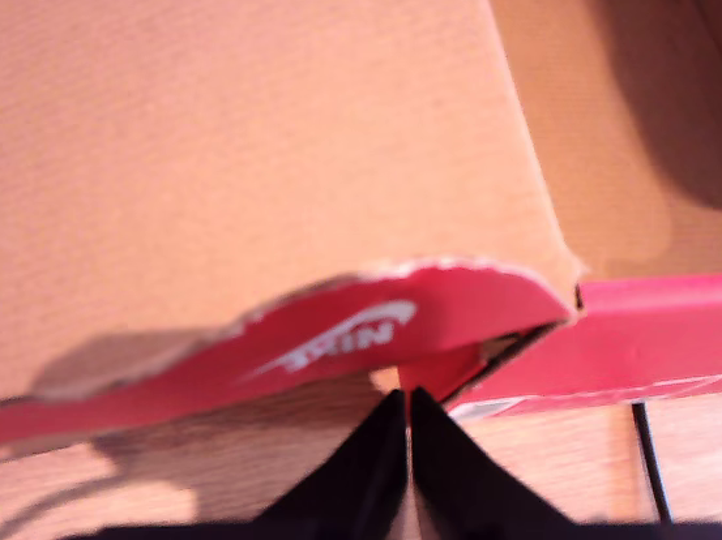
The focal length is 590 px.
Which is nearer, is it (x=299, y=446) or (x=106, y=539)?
(x=106, y=539)

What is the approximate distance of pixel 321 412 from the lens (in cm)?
19.8

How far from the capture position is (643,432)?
21.6 centimetres

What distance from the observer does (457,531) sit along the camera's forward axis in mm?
76

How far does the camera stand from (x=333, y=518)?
0.260 ft

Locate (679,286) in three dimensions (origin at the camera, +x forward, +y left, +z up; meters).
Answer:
(0.095, -0.053, -0.003)

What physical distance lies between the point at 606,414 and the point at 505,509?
0.16 m

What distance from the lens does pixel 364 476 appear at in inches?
3.58

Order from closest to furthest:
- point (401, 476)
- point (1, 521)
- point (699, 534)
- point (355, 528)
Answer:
point (699, 534), point (355, 528), point (401, 476), point (1, 521)

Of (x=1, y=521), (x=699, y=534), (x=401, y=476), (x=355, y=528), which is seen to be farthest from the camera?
(x=1, y=521)

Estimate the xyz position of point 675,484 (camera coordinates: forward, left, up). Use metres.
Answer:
(0.211, -0.116, -0.079)

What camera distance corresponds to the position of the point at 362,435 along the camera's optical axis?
0.349 feet

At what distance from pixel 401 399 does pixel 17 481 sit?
0.12m

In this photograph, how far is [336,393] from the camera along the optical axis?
202 mm

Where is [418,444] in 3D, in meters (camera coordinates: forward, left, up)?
(0.106, -0.010, -0.032)

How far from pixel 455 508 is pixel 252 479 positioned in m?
0.12

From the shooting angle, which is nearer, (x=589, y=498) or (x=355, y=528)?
(x=355, y=528)

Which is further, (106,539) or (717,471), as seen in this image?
(717,471)

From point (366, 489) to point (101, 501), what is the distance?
4.78 inches

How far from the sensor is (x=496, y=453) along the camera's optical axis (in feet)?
0.67

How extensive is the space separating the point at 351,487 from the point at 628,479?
16.2 centimetres

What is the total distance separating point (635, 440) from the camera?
0.709 ft

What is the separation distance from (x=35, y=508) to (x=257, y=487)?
61mm
